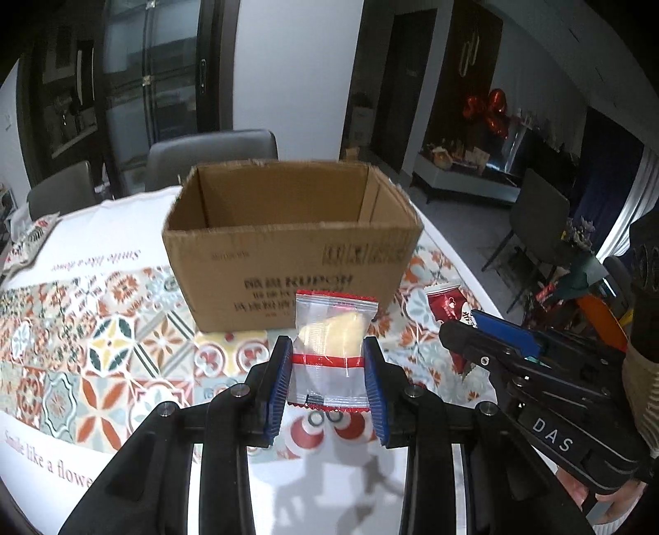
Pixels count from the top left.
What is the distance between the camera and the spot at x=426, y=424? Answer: Roughly 6.2 centimeters.
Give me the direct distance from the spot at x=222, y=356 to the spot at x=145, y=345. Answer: About 10.8 centimeters, straight-line.
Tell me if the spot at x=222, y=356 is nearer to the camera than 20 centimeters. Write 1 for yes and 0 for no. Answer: 0
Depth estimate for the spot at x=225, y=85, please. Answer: I'd say 87.2 centimeters.
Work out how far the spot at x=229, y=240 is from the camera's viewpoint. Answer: I'd say 18.3 centimeters.
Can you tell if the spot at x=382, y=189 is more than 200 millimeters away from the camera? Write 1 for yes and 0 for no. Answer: 1
